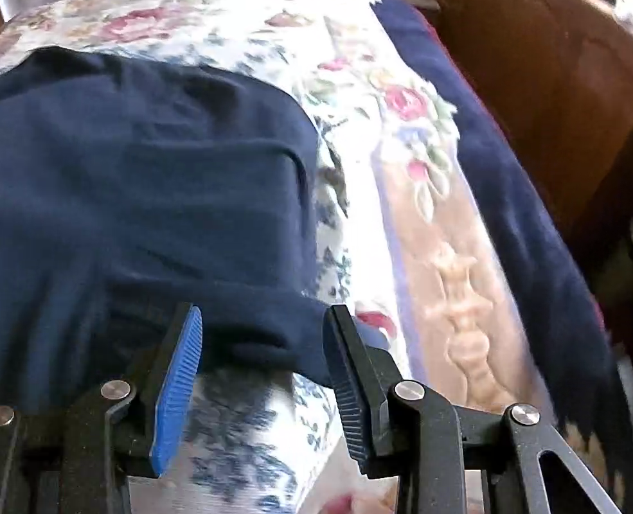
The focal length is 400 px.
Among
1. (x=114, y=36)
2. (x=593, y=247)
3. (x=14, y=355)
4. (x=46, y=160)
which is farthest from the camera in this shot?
(x=593, y=247)

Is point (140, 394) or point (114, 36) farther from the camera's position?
point (114, 36)

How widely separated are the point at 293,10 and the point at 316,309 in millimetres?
1096

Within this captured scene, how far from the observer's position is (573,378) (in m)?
0.38

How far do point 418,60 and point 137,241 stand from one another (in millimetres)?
865

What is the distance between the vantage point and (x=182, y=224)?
15.8cm

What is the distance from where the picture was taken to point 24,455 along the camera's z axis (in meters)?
0.06

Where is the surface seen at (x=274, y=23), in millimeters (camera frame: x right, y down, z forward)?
(-97, -606, 905)

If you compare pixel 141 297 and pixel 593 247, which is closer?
pixel 141 297

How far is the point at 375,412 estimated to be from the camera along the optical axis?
0.257 feet

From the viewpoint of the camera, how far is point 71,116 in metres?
0.21

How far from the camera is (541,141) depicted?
43.32 inches

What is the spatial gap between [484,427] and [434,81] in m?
0.83

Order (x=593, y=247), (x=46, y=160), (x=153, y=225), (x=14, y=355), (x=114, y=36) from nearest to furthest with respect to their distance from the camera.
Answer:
(x=14, y=355)
(x=153, y=225)
(x=46, y=160)
(x=114, y=36)
(x=593, y=247)

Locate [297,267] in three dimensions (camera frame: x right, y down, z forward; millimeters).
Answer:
(-8, 4, 158)

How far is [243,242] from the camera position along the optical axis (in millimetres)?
156

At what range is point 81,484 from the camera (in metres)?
0.05

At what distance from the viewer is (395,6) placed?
105.1cm

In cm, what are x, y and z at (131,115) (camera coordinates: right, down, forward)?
(-10.8, -8.2, 20.5)

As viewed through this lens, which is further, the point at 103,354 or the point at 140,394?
the point at 103,354

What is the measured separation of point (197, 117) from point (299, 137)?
0.06 meters

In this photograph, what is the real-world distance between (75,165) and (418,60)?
84.7 cm

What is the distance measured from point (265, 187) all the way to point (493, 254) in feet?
1.35
